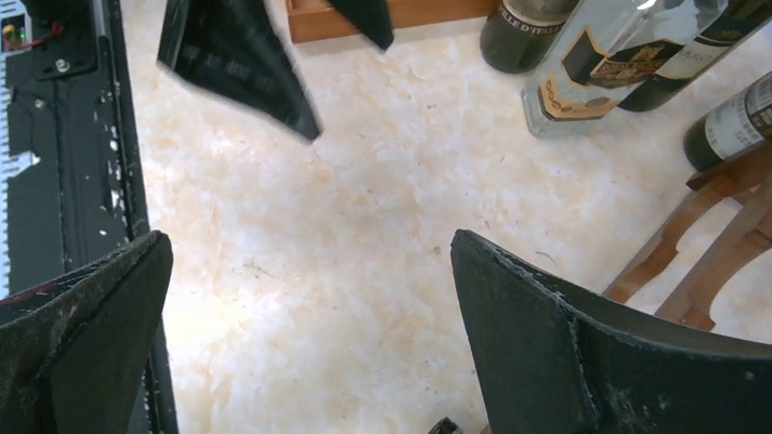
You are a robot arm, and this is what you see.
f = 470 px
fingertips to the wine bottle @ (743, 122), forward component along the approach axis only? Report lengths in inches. That'd be 8.4 in.
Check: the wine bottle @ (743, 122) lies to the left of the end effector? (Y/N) N
